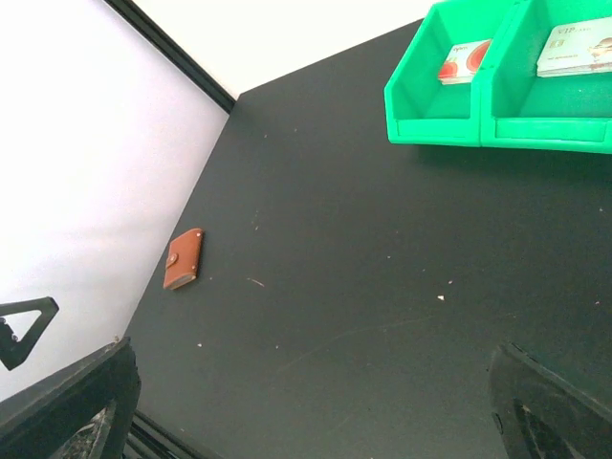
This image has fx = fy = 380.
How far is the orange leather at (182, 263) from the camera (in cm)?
74.0
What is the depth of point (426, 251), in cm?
40.0
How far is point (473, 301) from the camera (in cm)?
34.3
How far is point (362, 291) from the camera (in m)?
0.425
